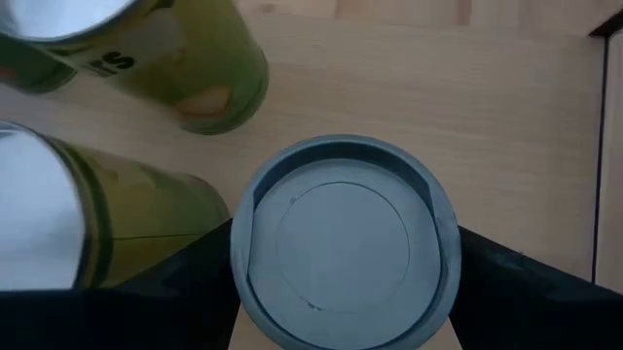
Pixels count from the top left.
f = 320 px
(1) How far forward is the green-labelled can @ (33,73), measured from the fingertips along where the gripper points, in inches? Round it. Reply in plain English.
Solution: Only counting the approach direction, the green-labelled can @ (33,73) is forward of the fingertip plane by 4 in.
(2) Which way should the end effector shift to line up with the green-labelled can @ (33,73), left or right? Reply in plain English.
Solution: To bring the tool in line with the green-labelled can @ (33,73), nudge it left.
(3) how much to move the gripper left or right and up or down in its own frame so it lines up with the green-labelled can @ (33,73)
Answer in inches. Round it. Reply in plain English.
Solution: To center the green-labelled can @ (33,73) on the tool axis, the gripper moves 7 in left and 2 in up.
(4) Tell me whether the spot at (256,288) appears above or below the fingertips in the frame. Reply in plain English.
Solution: The spot at (256,288) appears below the fingertips in the frame.
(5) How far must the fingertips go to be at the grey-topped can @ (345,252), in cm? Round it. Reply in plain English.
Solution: Straight-line range from the fingertips to the grey-topped can @ (345,252): 3 cm.
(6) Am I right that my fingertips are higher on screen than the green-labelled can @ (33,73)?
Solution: No.
